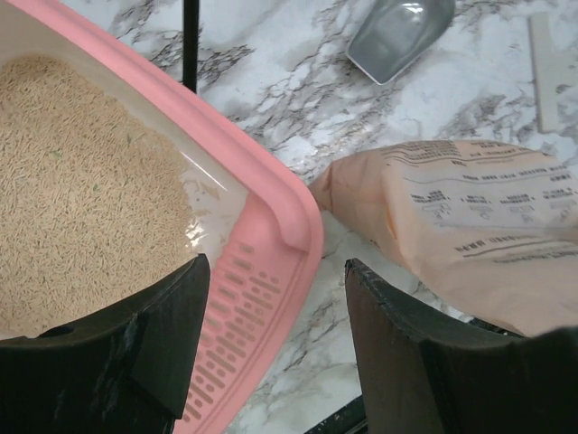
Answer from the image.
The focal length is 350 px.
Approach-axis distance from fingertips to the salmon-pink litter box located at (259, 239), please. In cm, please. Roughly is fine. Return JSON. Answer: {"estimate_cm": 8}
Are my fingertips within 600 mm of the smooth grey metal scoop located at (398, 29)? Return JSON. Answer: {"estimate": true}
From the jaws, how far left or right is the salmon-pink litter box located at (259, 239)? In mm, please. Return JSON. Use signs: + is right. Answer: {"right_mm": -18}
